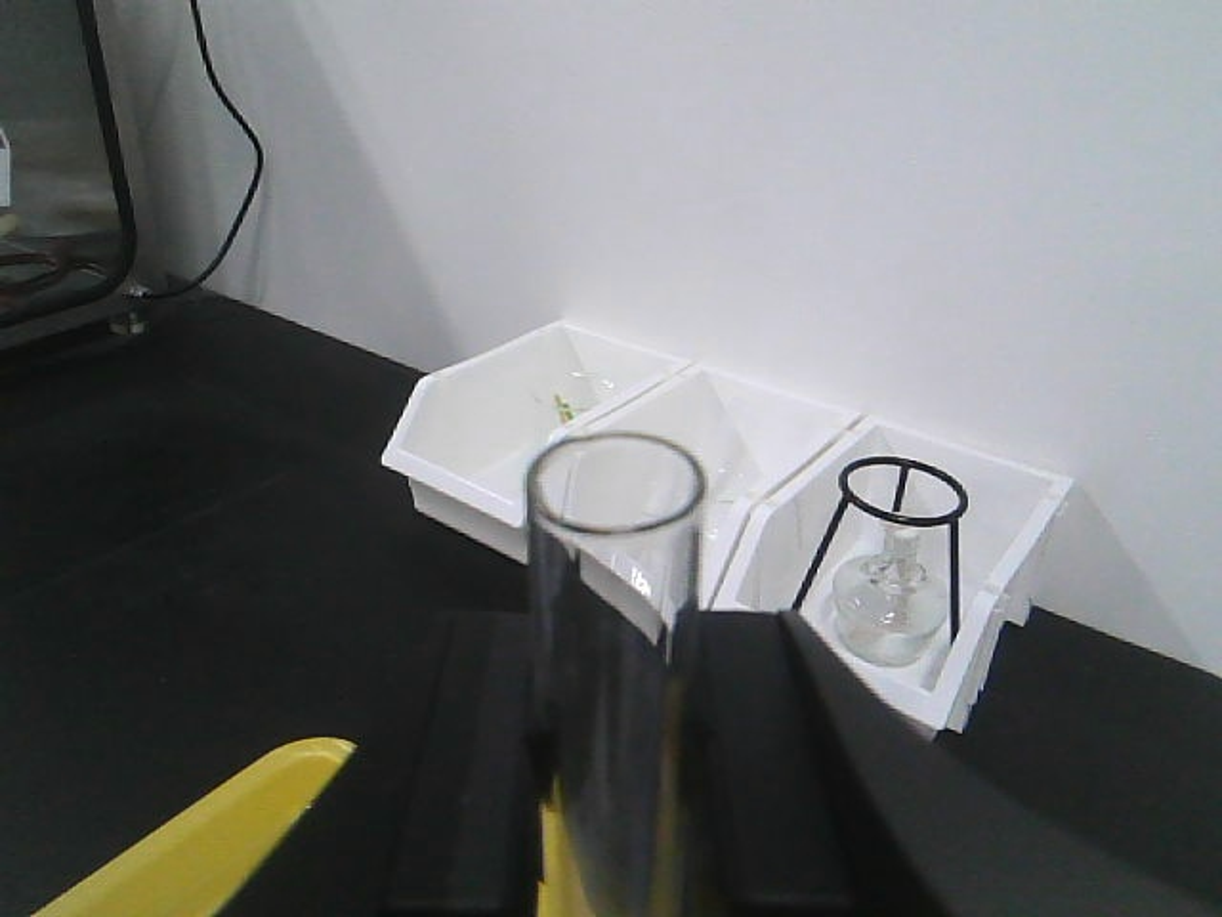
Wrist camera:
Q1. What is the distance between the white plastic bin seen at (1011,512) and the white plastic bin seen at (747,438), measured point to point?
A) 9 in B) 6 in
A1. A

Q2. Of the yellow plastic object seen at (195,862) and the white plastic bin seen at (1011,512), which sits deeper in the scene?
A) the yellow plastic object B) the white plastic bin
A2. B

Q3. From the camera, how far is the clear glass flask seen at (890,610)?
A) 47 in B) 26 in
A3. B

